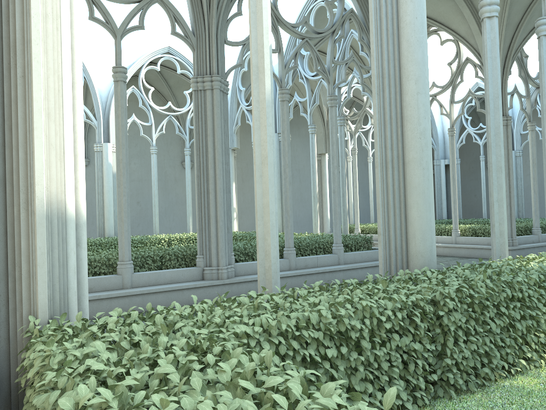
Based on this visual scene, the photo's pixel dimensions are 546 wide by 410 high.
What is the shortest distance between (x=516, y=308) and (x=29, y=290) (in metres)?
3.76

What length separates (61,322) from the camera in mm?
2796

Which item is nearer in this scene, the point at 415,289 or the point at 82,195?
the point at 82,195

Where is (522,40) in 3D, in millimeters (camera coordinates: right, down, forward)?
(7175, -4720, 13611)

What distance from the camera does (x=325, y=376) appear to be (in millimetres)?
2976

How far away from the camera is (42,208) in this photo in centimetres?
281

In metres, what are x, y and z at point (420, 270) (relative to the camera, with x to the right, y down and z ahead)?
(1.36, 0.60, 4.35)

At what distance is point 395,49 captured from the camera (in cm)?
474

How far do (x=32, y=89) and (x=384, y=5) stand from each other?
3471 millimetres

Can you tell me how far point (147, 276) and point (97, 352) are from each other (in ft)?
19.5

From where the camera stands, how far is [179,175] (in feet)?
71.5

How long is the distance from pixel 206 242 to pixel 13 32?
5994 mm

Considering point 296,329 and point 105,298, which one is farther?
point 105,298

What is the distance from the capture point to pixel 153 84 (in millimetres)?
20928

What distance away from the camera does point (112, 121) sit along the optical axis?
16.1 meters

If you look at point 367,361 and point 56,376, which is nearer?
point 56,376

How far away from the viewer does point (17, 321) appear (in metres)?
2.82

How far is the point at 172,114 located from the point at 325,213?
774 centimetres

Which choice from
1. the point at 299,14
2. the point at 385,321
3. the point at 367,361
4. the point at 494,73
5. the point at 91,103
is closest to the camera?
the point at 367,361

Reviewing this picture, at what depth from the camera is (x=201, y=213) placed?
8.63m

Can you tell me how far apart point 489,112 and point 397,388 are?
3906 millimetres

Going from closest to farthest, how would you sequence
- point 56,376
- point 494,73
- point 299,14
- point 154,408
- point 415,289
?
point 154,408 < point 56,376 < point 415,289 < point 494,73 < point 299,14

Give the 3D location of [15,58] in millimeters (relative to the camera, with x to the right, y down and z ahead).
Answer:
(-1561, -886, 2863)
